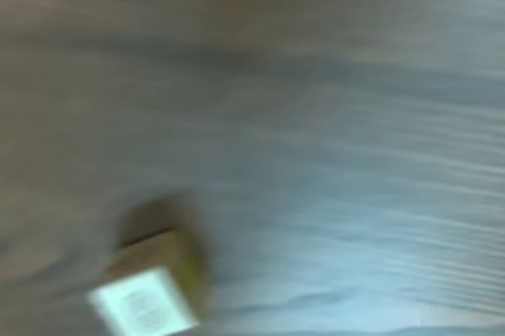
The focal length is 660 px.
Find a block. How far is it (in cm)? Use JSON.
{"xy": [149, 292], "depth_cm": 24.2}
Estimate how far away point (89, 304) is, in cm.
28.7
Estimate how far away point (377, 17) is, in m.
0.21
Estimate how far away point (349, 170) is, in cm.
23.5
